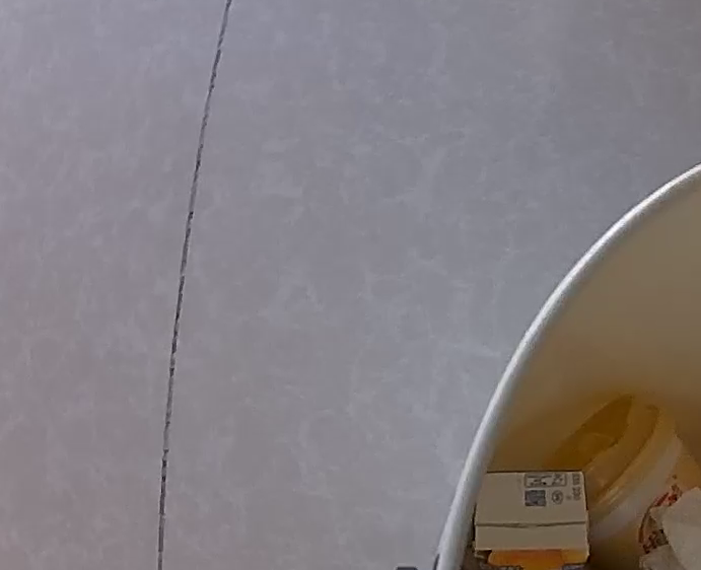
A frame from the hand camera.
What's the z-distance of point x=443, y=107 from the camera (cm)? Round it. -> Approximately 40 cm.
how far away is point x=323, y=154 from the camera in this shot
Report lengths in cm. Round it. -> Approximately 39 cm.
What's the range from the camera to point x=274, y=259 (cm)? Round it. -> Approximately 37 cm.
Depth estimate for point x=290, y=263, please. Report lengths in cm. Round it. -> Approximately 37 cm.
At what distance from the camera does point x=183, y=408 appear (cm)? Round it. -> Approximately 36 cm.
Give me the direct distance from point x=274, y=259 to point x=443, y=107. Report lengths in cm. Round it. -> Approximately 12 cm.
